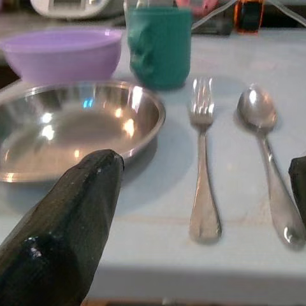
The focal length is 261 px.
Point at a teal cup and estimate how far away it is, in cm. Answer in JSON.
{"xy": [158, 44], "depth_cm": 29.7}
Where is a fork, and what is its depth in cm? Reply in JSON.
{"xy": [201, 159], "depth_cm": 21.7}
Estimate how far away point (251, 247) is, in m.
0.147
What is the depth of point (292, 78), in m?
0.395
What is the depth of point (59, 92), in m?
0.261
